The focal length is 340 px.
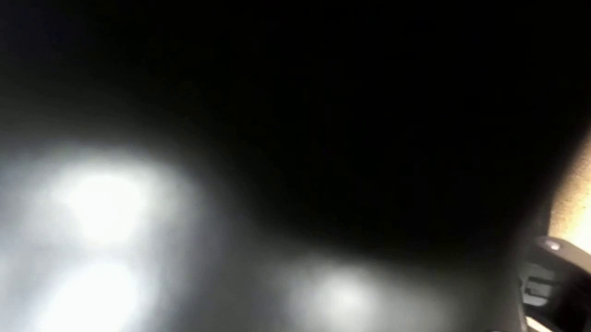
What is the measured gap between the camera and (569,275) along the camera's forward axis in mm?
112

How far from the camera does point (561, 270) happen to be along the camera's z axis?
0.369ft

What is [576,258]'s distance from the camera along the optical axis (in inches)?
4.41

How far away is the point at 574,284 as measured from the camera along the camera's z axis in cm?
11.2
